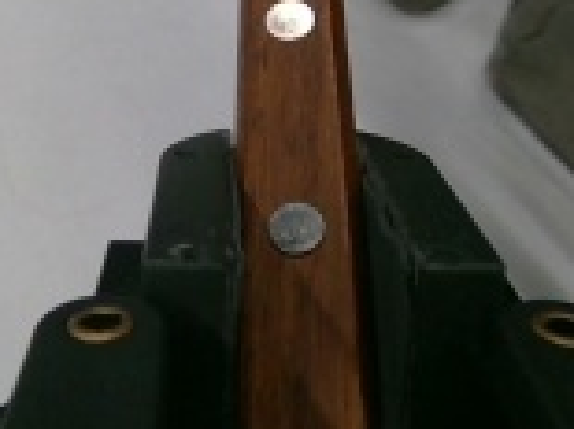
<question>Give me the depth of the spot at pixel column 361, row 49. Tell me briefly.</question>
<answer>Approximately 21.2 cm.</answer>
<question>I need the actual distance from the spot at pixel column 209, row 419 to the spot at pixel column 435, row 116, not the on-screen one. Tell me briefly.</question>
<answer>Roughly 14.2 cm.</answer>
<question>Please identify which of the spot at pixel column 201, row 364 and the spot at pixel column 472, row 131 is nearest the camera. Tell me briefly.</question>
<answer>The spot at pixel column 201, row 364 sits closer.</answer>
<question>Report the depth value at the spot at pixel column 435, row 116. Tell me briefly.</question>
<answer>20.4 cm from the camera.</answer>
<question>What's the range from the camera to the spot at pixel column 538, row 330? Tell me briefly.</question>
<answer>It's about 7.0 cm away.</answer>
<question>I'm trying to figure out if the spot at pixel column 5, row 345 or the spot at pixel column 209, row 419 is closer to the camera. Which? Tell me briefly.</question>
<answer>Looks like the spot at pixel column 209, row 419.</answer>
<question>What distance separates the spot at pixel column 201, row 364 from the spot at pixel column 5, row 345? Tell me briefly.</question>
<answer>It comes to 12.4 cm.</answer>
